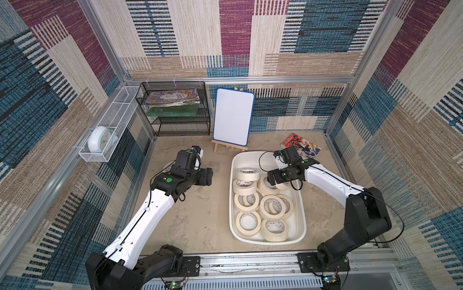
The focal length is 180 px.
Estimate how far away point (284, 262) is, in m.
0.77
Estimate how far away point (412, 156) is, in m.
0.68
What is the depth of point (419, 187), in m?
0.66
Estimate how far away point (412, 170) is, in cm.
68.4
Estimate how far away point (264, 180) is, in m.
0.93
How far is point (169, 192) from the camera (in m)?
0.49
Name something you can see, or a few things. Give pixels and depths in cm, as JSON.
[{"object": "white alarm clock", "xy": [100, 138], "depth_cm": 63.7}, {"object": "white plastic storage box", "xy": [260, 212], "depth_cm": 83.8}, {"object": "black wire shelf rack", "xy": [173, 109], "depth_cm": 102.1}, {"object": "blue framed whiteboard", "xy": [235, 108], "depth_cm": 97.0}, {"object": "red manga book", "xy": [307, 149], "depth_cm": 112.1}, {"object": "colourful magazine on shelf", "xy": [167, 97], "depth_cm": 87.0}]
